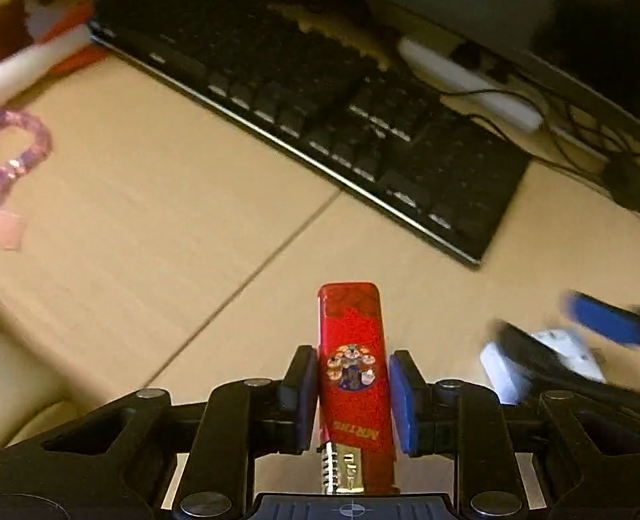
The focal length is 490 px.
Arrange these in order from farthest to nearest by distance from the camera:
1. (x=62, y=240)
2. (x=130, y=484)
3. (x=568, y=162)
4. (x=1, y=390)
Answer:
(x=568, y=162) → (x=62, y=240) → (x=1, y=390) → (x=130, y=484)

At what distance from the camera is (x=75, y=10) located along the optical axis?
347mm

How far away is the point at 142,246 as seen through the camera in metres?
0.275

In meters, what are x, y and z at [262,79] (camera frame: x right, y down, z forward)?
(-0.044, -0.135, 0.356)

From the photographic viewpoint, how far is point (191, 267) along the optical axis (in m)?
0.275

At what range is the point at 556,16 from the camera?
34.9 centimetres

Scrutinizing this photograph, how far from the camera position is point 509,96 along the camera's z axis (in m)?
0.487

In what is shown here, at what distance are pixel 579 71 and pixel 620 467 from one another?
0.402 metres

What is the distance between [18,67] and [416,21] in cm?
42.4

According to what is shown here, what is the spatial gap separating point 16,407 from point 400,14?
542mm

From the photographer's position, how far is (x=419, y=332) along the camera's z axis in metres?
0.286

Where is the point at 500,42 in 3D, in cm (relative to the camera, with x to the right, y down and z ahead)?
(15.8, -19.2, 38.7)

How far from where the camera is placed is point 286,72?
0.363 metres

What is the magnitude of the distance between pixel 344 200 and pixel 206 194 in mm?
95

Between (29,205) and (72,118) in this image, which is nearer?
(29,205)

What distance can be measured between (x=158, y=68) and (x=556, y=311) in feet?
1.182

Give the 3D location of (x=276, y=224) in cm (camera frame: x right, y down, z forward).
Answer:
(-2.7, -2.2, 31.1)

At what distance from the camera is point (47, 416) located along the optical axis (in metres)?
0.162

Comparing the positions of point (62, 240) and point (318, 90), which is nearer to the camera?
point (62, 240)

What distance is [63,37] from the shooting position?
0.337 m

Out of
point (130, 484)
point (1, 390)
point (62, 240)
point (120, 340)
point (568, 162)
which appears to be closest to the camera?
point (130, 484)

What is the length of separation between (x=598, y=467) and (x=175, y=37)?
40.7 cm

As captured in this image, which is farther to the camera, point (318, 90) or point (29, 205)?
point (318, 90)
